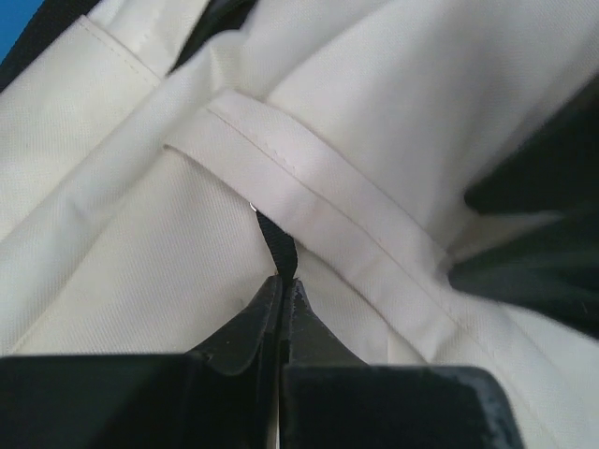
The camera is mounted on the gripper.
1. From the camera, how far is the surface at <8, 116>? Round it.
14 centimetres.
2. Determine whether the surface at <272, 76> is located at a distance greater than 19 centimetres from the camera.
No.
3. Estimate the distance from the camera to the surface at <432, 121>. Round it.
15 centimetres.
4. how far is it the surface at <387, 258> to the surface at <272, 76>
Round it.
9 centimetres.
